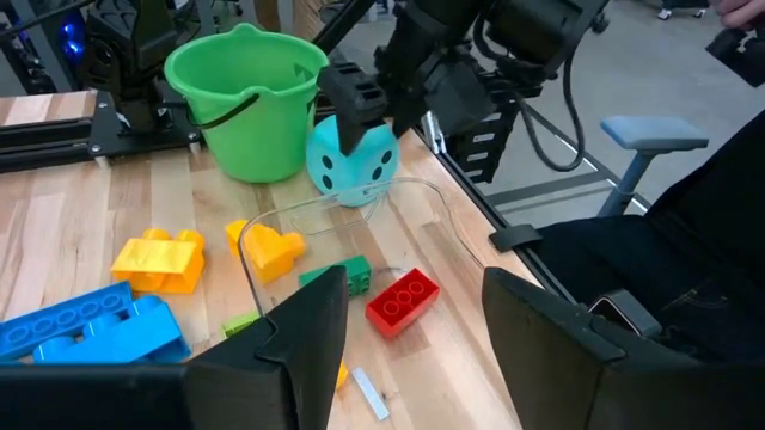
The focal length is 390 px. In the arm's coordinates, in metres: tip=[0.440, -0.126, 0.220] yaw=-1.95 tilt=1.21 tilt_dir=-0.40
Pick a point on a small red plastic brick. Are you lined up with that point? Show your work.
Small red plastic brick: pixel (399, 305)
Where the gripper would land if lowered straight down: below the image
Offset right in the image ≈ 0.012 m
Offset up in the image ≈ 0.136 m
Image right, in the arm's axes = (cos(yaw), sin(yaw)) = (cos(-1.95), sin(-1.95)) = (-0.370, -0.929)
Image up, in the arm's axes = (-sin(yaw), cos(yaw)) = (0.929, -0.370)
Move = offset right × image right + offset up × image up = 0.012 × (-0.370, -0.929) + 0.136 × (0.929, -0.370) = (0.122, -0.061) m
Goal = tip + move = (0.440, -0.126) + (0.122, -0.061) = (0.562, -0.187) m
Distance to move = √(0.122² + (-0.061)²) = 0.136 m
Lined up (within 0.02 m)? 0.136 ≥ 0.02, so no
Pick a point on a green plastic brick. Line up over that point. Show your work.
Green plastic brick: pixel (356, 264)
Where the gripper would land if lowered straight down: below the image
Offset right in the image ≈ -0.028 m
Offset up in the image ≈ 0.171 m
Image right, in the arm's axes = (cos(yaw), sin(yaw)) = (cos(-1.95), sin(-1.95)) = (-0.370, -0.929)
Image up, in the arm's axes = (-sin(yaw), cos(yaw)) = (0.929, -0.370)
Move = offset right × image right + offset up × image up = -0.028 × (-0.370, -0.929) + 0.171 × (0.929, -0.370) = (0.169, -0.037) m
Goal = tip + move = (0.440, -0.126) + (0.169, -0.037) = (0.609, -0.163) m
Distance to move = √(0.169² + (-0.037)²) = 0.173 m
Lined up before moving (within 0.02 m)? 0.173 ≥ 0.02, so no
